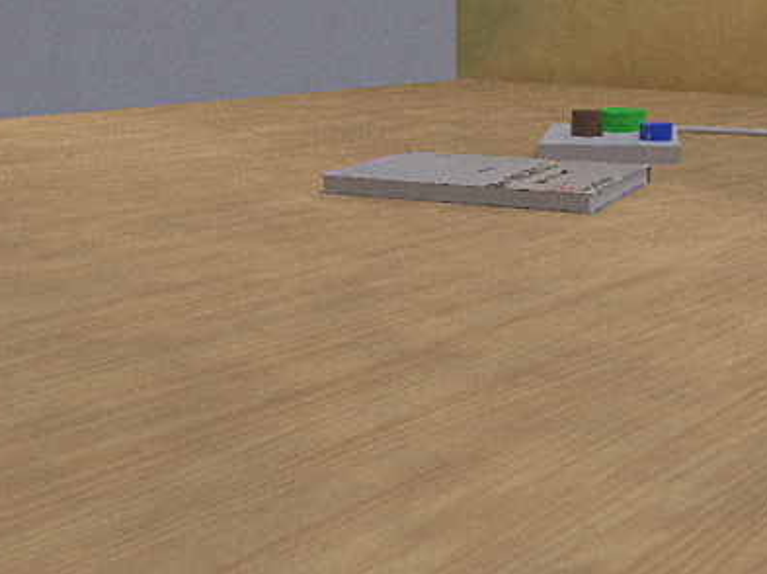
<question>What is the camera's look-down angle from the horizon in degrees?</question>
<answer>14</answer>
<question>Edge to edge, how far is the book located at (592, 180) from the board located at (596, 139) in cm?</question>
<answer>5.8</answer>
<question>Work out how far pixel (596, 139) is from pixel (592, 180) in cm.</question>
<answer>18.2</answer>
